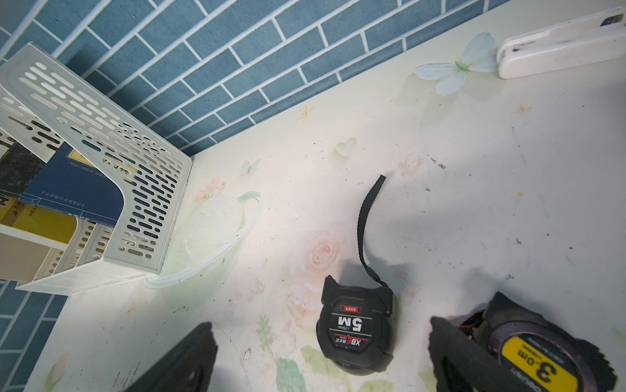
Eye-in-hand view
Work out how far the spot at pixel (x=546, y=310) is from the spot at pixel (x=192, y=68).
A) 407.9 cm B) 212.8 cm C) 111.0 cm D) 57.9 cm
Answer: D
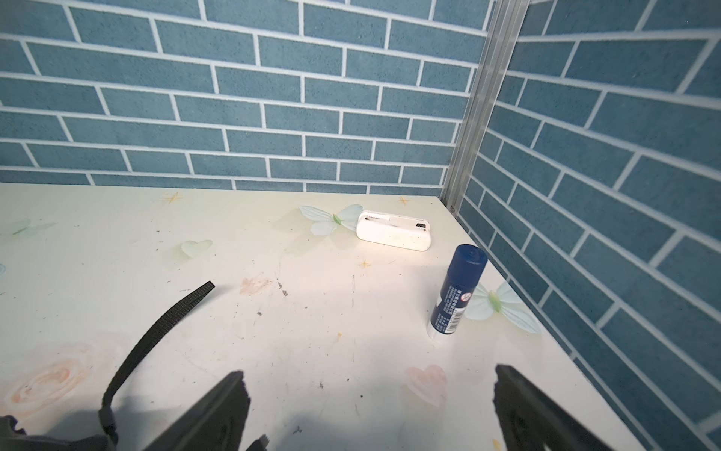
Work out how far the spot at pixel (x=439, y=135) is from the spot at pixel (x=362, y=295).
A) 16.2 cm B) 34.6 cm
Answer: B
